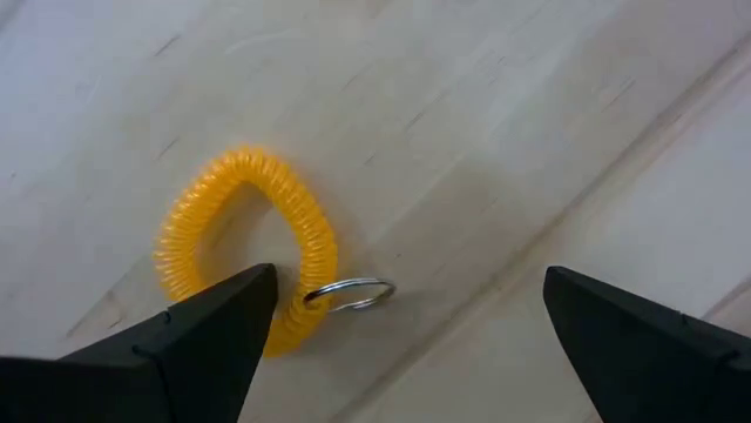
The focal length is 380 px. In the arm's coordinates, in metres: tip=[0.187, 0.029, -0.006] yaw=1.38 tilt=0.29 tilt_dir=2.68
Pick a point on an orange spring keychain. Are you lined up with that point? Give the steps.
Orange spring keychain: at (247, 165)
Where the gripper would land: (413, 281)
Offset right in the picture: about -0.045 m
Offset up in the picture: about 0.033 m
Picture right, in the arm's axes = (cos(yaw), sin(yaw)) = (cos(1.38), sin(1.38)) = (0.190, 0.982)
Picture up, in the arm's axes = (-sin(yaw), cos(yaw)) = (-0.982, 0.190)
Move = offset right * picture right + offset up * picture up = -0.045 * (0.190, 0.982) + 0.033 * (-0.982, 0.190) = (-0.041, -0.038) m
Goal = tip + move = (0.187, 0.029) + (-0.041, -0.038) = (0.146, -0.009) m
Distance to move = sqrt((-0.041)^2 + (-0.038)^2) = 0.056 m
Lined up (within 0.02 m)? 0.056 >= 0.02, so no
